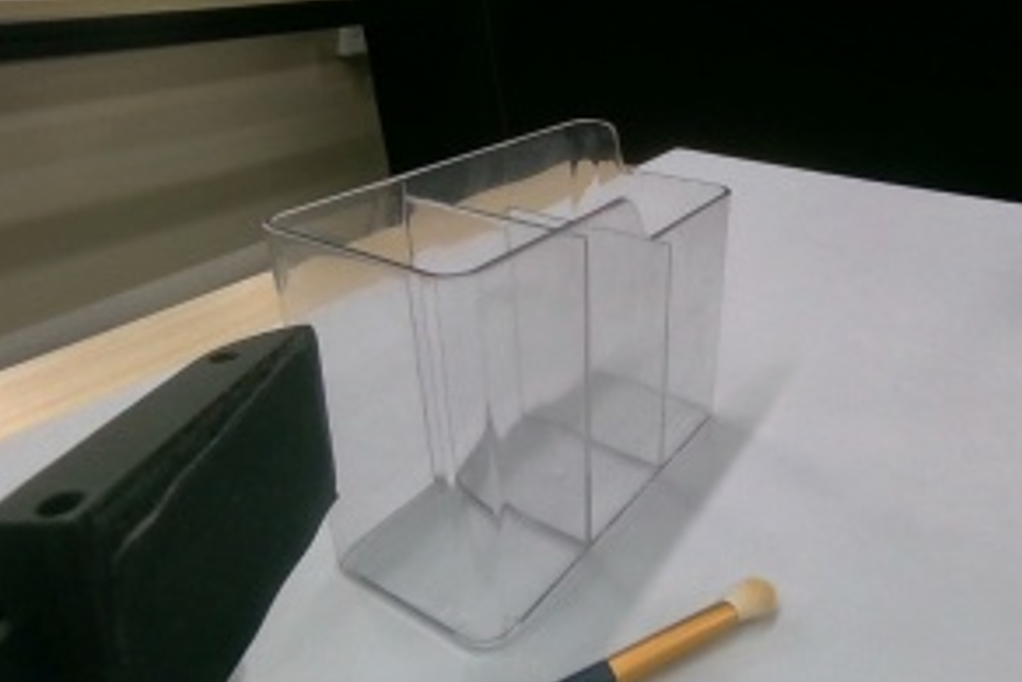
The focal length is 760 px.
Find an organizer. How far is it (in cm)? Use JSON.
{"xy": [502, 278], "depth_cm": 14.9}
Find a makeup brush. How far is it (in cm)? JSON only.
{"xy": [750, 603], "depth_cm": 19.1}
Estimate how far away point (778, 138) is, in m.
1.242
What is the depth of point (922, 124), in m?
1.114
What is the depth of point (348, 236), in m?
0.185
